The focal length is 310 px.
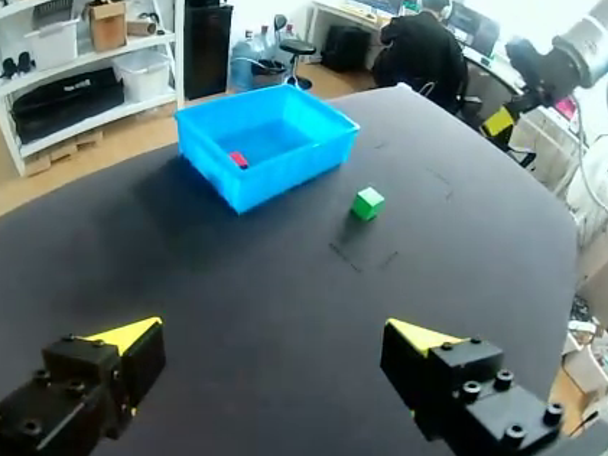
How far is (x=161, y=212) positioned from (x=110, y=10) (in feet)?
4.497

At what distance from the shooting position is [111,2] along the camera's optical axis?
0.959 m

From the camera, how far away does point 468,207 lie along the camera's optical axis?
0.494 m

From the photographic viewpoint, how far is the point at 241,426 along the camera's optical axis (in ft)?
0.715

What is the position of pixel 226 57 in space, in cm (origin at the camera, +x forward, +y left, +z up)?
(184.9, 52.8, 120.7)

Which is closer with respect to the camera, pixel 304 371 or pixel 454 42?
pixel 304 371

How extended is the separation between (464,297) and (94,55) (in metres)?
1.721

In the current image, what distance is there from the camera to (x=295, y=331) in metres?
0.289

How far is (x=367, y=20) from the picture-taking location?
210.0 cm

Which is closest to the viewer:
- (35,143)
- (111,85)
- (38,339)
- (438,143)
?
(38,339)

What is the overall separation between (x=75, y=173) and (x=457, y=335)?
5.658 feet

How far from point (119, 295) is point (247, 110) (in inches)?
13.64

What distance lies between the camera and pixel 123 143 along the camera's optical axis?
1477mm

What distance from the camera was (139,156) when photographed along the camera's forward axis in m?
0.409

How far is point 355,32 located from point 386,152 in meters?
2.671

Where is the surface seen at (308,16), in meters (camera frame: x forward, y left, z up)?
(2.356, -0.091, 1.975)

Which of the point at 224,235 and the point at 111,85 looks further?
the point at 111,85

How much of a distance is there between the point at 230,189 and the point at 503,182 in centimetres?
61.2

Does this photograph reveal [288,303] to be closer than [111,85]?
Yes

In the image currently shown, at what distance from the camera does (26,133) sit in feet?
3.535

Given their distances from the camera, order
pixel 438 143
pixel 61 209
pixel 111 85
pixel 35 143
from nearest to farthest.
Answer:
1. pixel 61 209
2. pixel 438 143
3. pixel 35 143
4. pixel 111 85

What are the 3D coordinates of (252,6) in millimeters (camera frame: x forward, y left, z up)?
(1932, 371, 1768)

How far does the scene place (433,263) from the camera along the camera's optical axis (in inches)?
15.21
